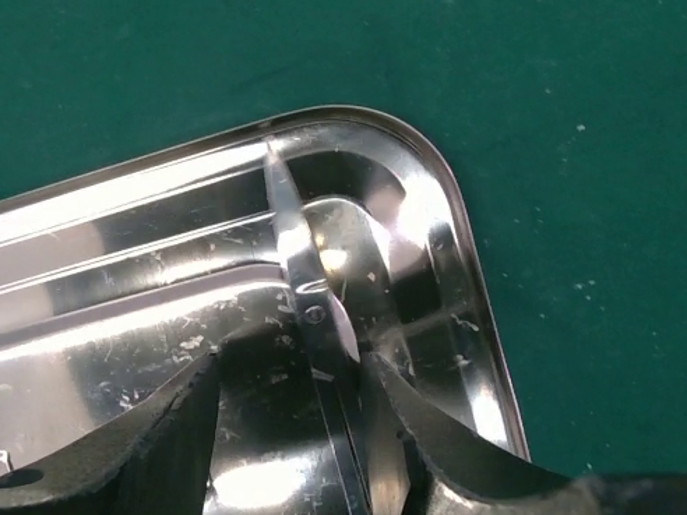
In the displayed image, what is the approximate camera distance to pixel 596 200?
14.2 cm

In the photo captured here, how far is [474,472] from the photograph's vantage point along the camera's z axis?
0.073 meters

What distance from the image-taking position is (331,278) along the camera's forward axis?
0.147 meters

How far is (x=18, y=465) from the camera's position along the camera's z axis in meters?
0.156

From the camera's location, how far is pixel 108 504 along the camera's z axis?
0.200 feet

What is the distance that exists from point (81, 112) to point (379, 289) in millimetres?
97

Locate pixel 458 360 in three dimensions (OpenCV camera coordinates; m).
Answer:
(0.030, 0.027, 0.145)

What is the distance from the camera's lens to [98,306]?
0.153 metres

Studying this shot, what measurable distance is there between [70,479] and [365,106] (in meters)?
0.111

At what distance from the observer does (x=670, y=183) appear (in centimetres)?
14.1

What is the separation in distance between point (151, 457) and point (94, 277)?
8.8 centimetres

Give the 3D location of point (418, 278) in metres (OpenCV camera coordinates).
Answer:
(0.020, 0.006, 0.145)

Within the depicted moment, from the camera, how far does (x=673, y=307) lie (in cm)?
14.2

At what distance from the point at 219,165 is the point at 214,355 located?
51mm

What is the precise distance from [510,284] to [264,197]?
0.069 meters

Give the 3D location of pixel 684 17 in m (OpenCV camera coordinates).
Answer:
(0.085, -0.060, 0.139)

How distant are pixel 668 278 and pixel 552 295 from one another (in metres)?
0.029

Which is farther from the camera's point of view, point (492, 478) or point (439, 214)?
point (439, 214)

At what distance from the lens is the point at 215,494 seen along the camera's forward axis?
6.01 inches

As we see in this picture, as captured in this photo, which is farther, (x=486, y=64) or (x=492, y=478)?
(x=486, y=64)
